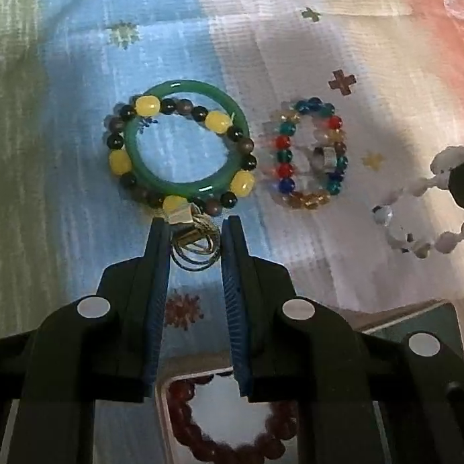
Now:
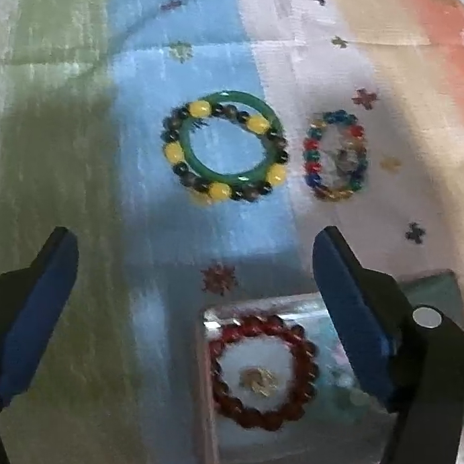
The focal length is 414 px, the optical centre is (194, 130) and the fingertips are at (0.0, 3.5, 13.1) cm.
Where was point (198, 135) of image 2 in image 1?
[147, 137]
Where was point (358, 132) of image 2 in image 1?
[335, 124]
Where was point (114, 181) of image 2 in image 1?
[52, 201]
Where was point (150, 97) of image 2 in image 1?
[89, 93]
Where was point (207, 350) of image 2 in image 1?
[168, 395]
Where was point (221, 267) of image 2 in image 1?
[183, 298]
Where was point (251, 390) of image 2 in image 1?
[226, 431]
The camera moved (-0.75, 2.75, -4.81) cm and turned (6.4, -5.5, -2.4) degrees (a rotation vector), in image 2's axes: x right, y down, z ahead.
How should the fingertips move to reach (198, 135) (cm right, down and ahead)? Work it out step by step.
Same point in image 1: (147, 137)
Lens distortion: small
Corrected for the turn = (147, 137) rotated by (-6.4, 5.5, 2.4) degrees = (186, 182)
Disparity in y = 182 − 135 = 47 px
Pixels from centre = 182 − 130 = 52 px
Depth = (focal length × move down − pixels from centre × move ahead) ÷ disparity = (414 × 2.75 − 52 × (-4.81)) ÷ 47 = (1138.5 − (-250.12)) ÷ 47 = 1388.62 ÷ 47 = 29.5 cm
Right of the camera = (x − centre x) × depth ÷ focal length = (198 − 194) × 29.5 ÷ 414 = 0.3 cm
Down from the camera = (y − centre y) × depth ÷ focal length = (135 − 130) × 29.5 ÷ 414 = 0.4 cm
From the fingertips = (right, down, depth) − fingertips = (0.3, 0.4, 29.5) − (0.0, 3.5, 13.1) = (0.3, -3.1, 16.4) cm
Between the fingers? no
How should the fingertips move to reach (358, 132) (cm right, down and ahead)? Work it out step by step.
Same point in image 1: (335, 124)
Lens distortion: small
Corrected for the turn = (335, 124) rotated by (-6.4, 5.5, 2.4) degrees = (381, 178)
Disparity in y = 178 − 132 = 46 px
Pixels from centre = 178 − 130 = 48 px
Depth = (focal length × move down − pixels from centre × move ahead) ÷ disparity = (414 × 2.75 − 48 × (-4.81)) ÷ 46 = (1138.5 − (-230.88)) ÷ 46 = 1369.38 ÷ 46 = 29.8 cm
Right of the camera ≈ 12.5 cm
Down from the camera ≈ 0.1 cm
From the fingertips = (right, down, depth) − fingertips = (12.5, 0.1, 29.8) − (0.0, 3.5, 13.1) = (12.5, -3.4, 16.7) cm
Between the fingers? no
